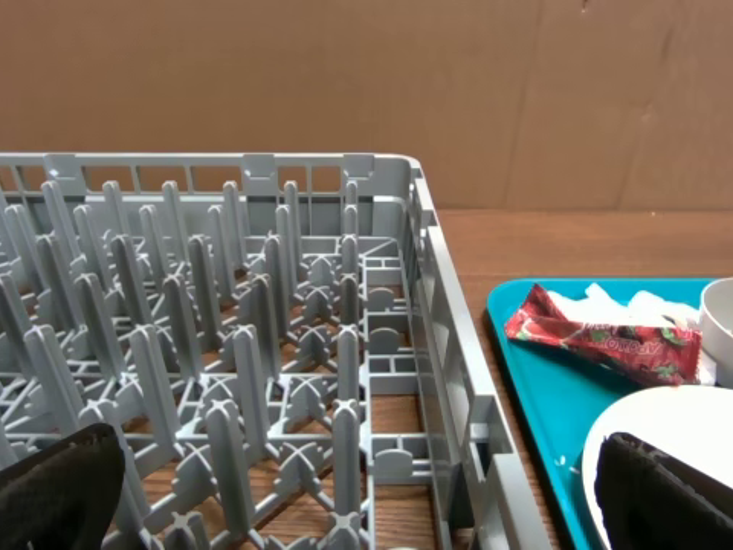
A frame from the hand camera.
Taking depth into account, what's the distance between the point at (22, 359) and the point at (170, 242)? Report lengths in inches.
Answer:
approx 7.1 in
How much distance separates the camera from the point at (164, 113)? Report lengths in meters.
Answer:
About 0.557 m.
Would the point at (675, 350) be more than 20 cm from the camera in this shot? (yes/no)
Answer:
yes
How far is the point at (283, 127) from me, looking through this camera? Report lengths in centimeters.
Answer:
Close to 56.6 cm.
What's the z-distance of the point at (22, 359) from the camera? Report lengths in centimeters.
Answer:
Depth: 31.9 cm.
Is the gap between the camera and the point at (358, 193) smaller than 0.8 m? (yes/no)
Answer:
yes
